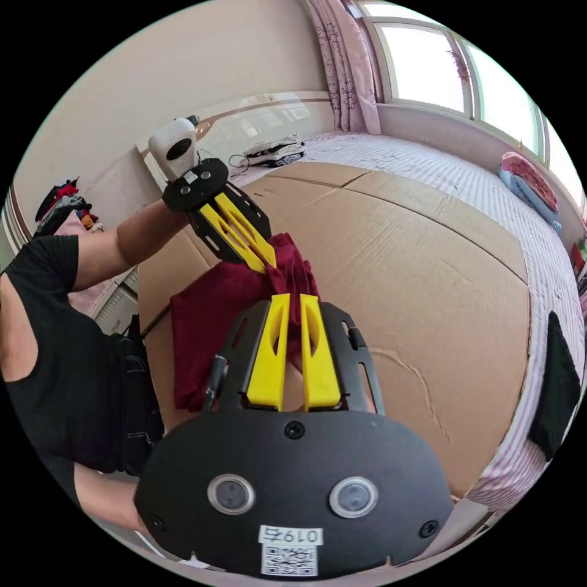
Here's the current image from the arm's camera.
Prompt: Which is further into the scene, the point at (166, 330) or the point at (268, 159)?
Response: the point at (268, 159)

Prompt: Find the difference in distance from the camera, the point at (414, 299) versus the point at (390, 405). (in millimetres)
Response: 95 mm

Prompt: Say the depth of the point at (177, 357). (in millimetres)
Response: 328 mm

Prompt: Does the point at (205, 290) appear deeper in the image than the point at (364, 174)?
Response: no

Prompt: how far apart the point at (177, 357) and the point at (166, 330)
(in millimetres)
Response: 182 mm

